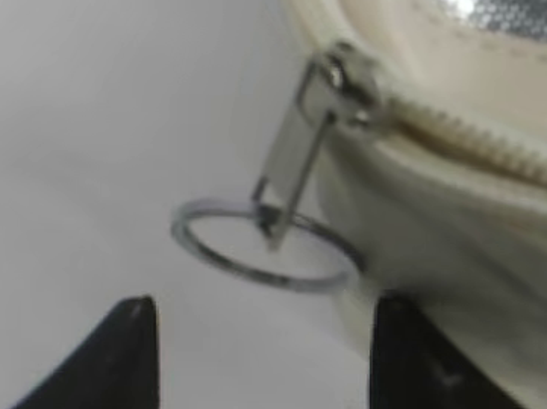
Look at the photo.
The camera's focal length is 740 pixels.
left/right shift for the zipper track seen at (520, 161)	Right by 0.028 m.
Camera frame vertical offset sign from the tool axis for the zipper track seen at (520, 161)	Up.
